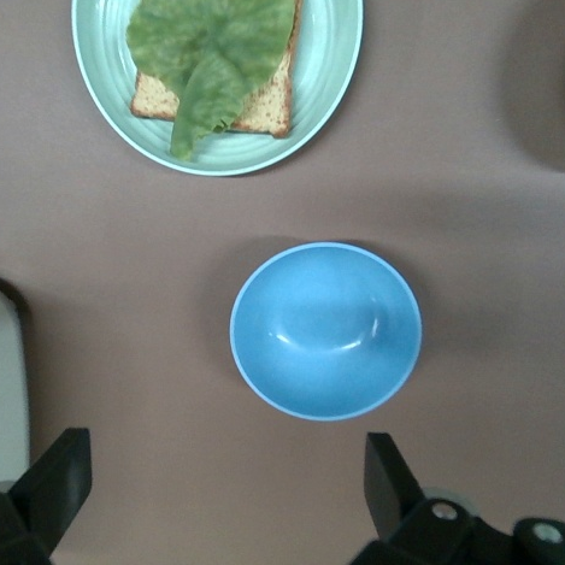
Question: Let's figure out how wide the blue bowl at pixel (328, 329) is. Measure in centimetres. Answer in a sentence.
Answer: The real width of the blue bowl at pixel (328, 329) is roughly 13.6 centimetres.

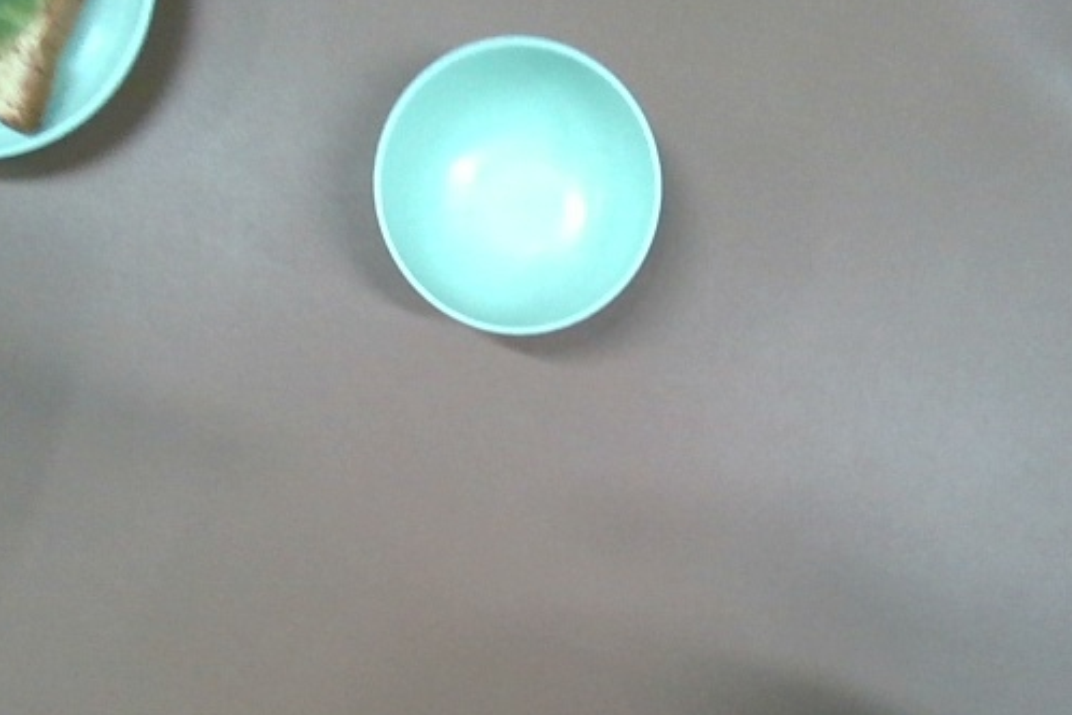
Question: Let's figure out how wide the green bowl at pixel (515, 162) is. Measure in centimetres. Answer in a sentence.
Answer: The real width of the green bowl at pixel (515, 162) is roughly 13.4 centimetres.

